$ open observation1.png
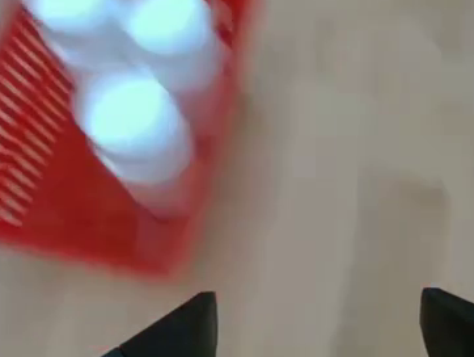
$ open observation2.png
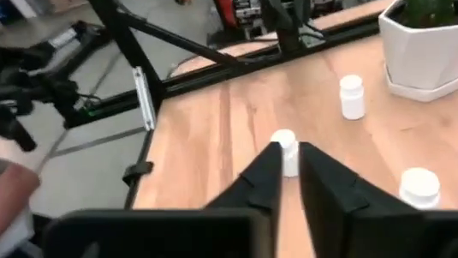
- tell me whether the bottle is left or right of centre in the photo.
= right
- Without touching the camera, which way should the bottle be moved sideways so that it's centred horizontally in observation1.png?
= right
